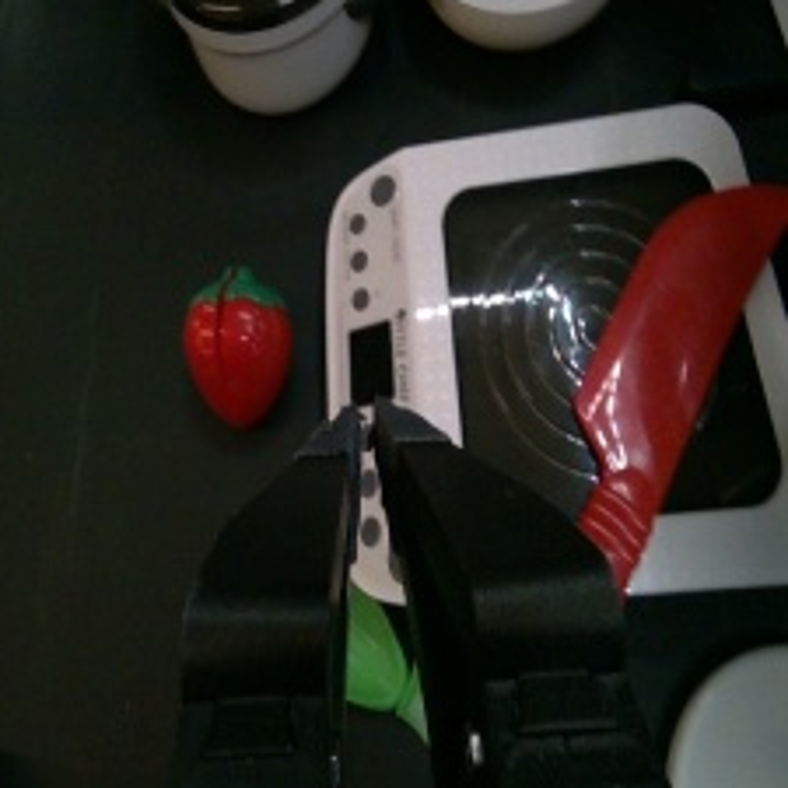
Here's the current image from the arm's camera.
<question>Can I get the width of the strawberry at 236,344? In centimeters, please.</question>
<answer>~5 centimeters.</answer>
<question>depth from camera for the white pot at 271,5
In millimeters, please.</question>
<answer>~264 millimeters.</answer>
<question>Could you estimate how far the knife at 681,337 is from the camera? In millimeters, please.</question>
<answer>~209 millimeters.</answer>
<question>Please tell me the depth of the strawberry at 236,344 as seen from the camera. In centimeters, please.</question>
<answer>~23 centimeters.</answer>
